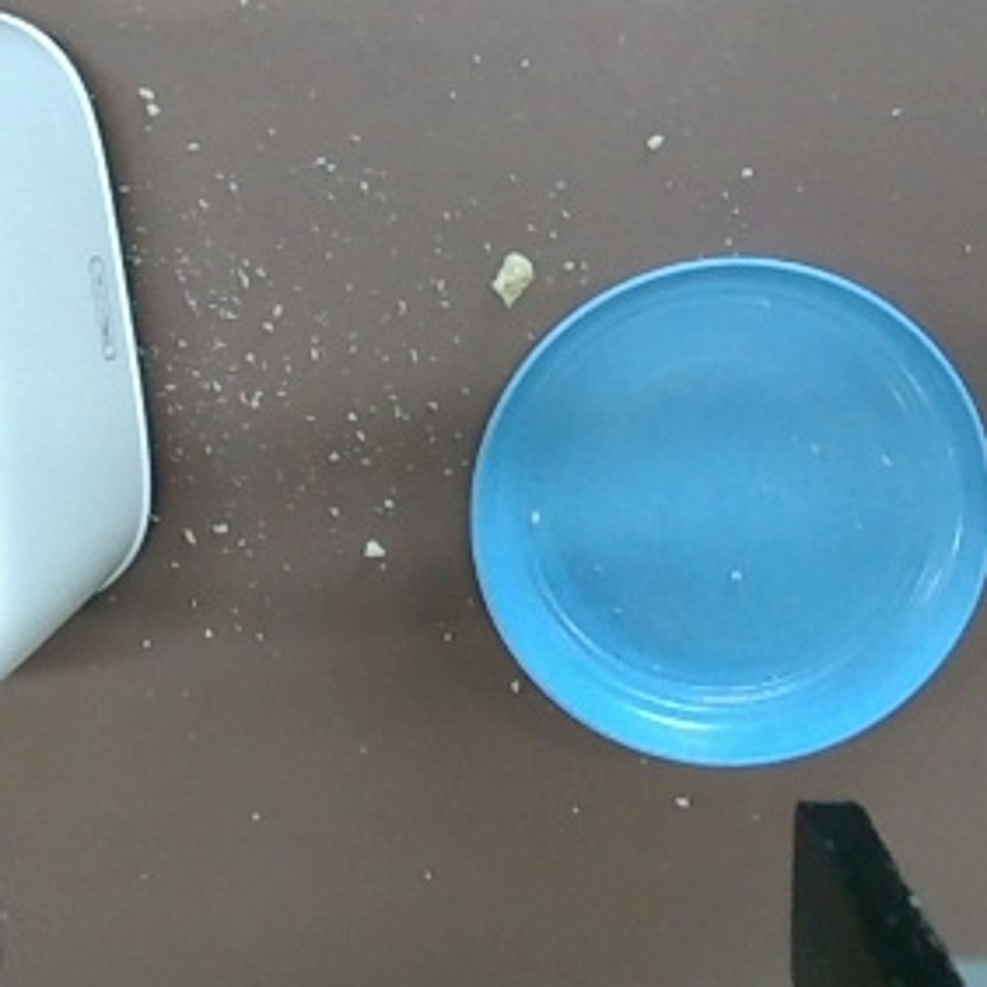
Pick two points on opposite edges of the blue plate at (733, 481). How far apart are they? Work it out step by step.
Real span ≈ 19.7 cm
Opposite edges: (735, 260), (735, 764)
Apparent span = 764 - 260 = 504 px
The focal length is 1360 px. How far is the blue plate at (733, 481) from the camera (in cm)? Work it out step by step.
Distance from the camera = focal length * real span / apparent span = 1360 * 19.7 / 504 = 53.2 cm
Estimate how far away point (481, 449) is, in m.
0.512
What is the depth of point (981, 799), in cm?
55.2
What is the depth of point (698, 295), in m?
0.514
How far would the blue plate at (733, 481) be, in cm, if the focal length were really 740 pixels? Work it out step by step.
Distance from the camera = focal length * real span / apparent span = 740 * 19.7 / 504 = 28.9 cm
